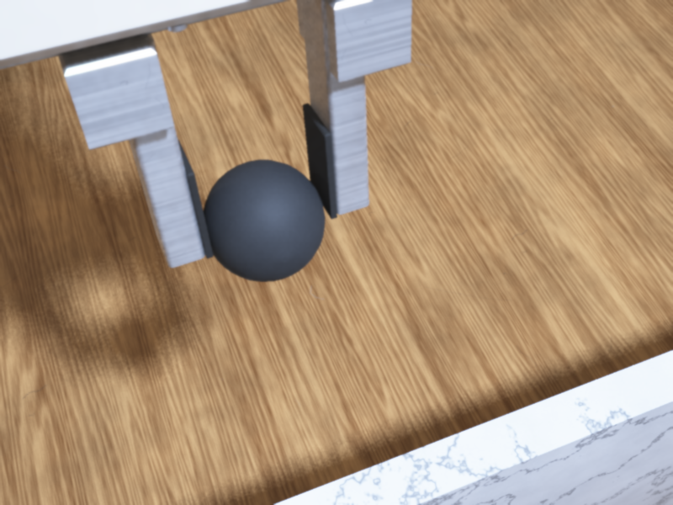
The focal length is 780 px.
[request] What's the as-the-crow-flies distance from the ball @ <264, 220> to the surface at <194, 13>? [m] Leave out the unit.
[reply] 0.073
[request] How far is the surface at <275, 342> located from the surface at <273, 178>? [m] Leave out the unit.
[reply] 0.313
[request] Would you say the ball @ <264, 220> sits under 0.1 m away from the camera? (yes/no)
[reply] No.
